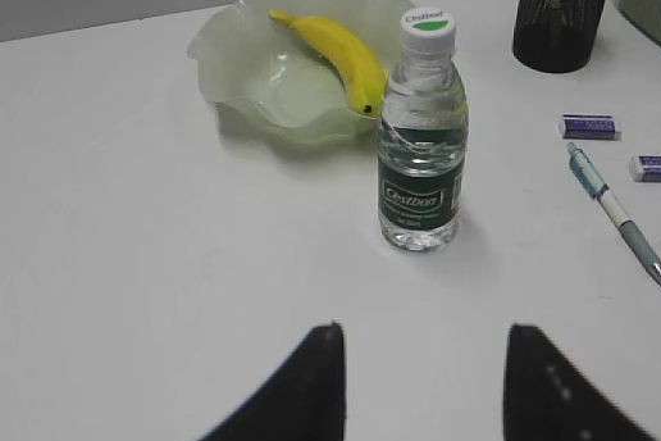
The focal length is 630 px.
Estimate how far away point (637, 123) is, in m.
0.556
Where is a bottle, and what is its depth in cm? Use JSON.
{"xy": [420, 135], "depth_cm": 37.5}
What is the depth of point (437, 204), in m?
0.417
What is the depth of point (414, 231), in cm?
43.4
